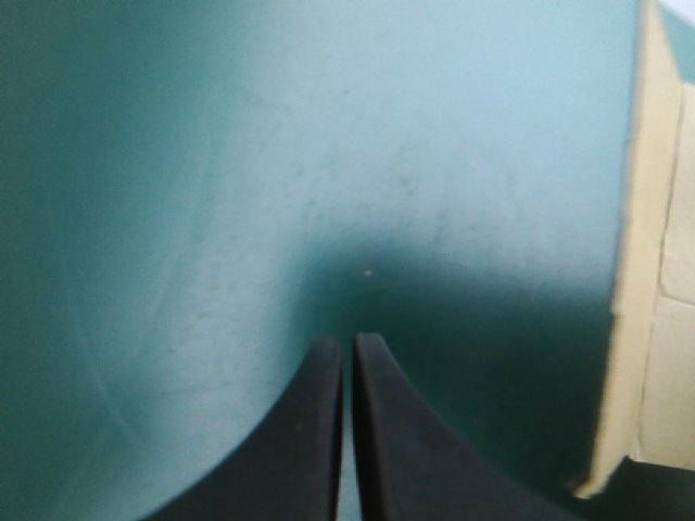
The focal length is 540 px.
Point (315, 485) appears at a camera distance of 7 centimeters.
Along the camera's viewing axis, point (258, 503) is 6 centimeters out.
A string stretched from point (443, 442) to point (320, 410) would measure 2 centimeters.
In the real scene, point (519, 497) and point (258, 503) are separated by 3 centimeters, point to point.
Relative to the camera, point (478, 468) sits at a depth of 7 centimeters.
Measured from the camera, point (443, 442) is 8 centimeters away.
